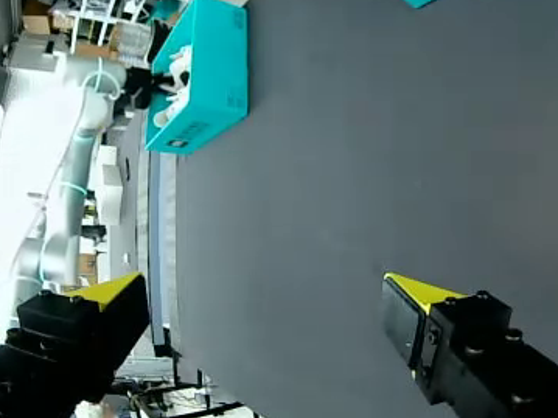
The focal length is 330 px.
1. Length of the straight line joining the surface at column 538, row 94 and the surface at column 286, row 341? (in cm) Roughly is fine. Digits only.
52
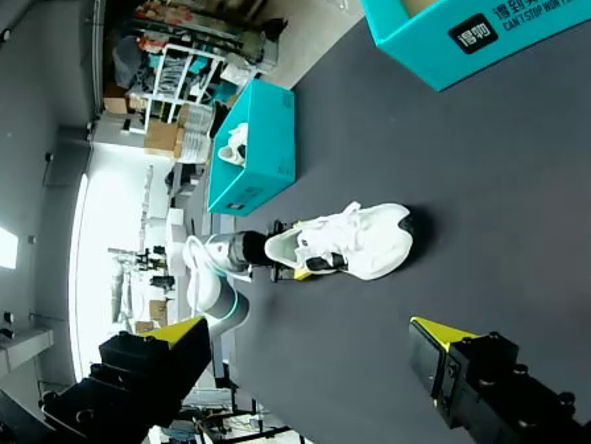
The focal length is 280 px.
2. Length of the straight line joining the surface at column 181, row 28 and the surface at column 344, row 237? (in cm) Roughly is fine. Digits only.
340
